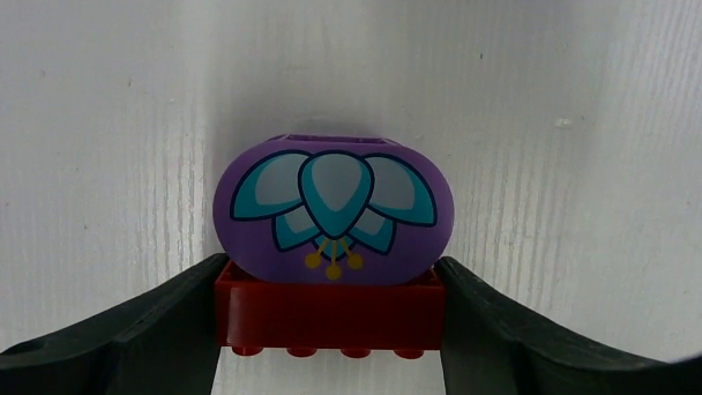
Tell me the distance from the viewpoint to the red brick at pixel [328, 320]. Report lengths in m. Number only.
0.121
